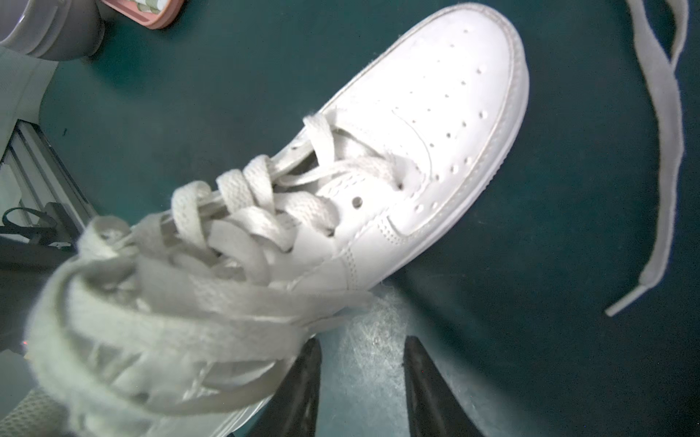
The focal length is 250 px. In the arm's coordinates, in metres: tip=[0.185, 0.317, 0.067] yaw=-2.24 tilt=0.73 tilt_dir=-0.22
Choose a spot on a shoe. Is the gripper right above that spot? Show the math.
Shoe: at (117, 323)
Spot straight below the gripper: (354, 355)
Error right in the picture ≈ -0.058 m
Error up in the picture ≈ 0.015 m
Picture right, in the arm's axes = (cos(yaw), sin(yaw)) = (cos(-2.24), sin(-2.24)) = (-0.620, -0.784)
Picture up, in the arm's axes = (-sin(yaw), cos(yaw)) = (0.784, -0.620)
Move = error right × picture right + error up × picture up = -0.058 × (-0.620, -0.784) + 0.015 × (0.784, -0.620) = (0.048, 0.036) m
Target = tip + move = (0.185, 0.317) + (0.048, 0.036) = (0.233, 0.353) m
Length of the move = √(0.048² + 0.036²) = 0.060 m
Lined up (within 0.02 m)? 0.060 ≥ 0.02, so no
